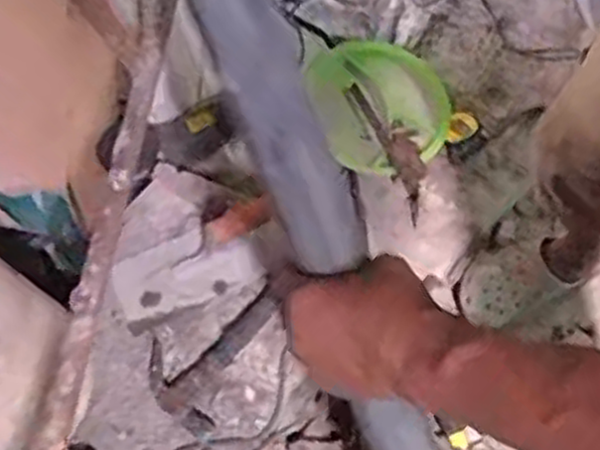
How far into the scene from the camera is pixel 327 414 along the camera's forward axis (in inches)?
45.44

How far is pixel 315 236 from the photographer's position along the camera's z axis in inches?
19.58

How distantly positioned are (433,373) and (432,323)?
26mm

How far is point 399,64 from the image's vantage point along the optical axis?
1.383 metres

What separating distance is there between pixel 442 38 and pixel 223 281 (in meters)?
0.641

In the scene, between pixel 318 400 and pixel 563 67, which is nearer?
pixel 318 400

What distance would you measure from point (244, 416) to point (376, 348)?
2.071ft

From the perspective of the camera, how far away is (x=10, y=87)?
3.768 ft

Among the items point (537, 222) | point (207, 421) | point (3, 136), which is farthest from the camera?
point (537, 222)

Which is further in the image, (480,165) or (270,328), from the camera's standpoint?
(480,165)

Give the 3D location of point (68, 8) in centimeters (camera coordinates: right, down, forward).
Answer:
(-31.7, -30.3, 118.5)

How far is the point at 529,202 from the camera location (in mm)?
1302

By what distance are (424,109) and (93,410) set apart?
27.10 inches

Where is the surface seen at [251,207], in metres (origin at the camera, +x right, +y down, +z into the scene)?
(-0.059, -0.023, 1.062)

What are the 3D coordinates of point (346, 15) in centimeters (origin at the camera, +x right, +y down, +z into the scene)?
(8.9, -39.0, 148.6)

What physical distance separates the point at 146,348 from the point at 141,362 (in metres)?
0.018

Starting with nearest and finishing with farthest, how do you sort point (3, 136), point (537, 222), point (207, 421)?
point (207, 421) → point (3, 136) → point (537, 222)

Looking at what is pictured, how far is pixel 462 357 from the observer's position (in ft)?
1.310

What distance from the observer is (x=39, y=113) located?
1192 millimetres

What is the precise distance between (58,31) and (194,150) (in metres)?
0.244

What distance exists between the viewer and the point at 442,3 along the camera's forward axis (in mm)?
1460

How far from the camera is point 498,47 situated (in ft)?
4.630
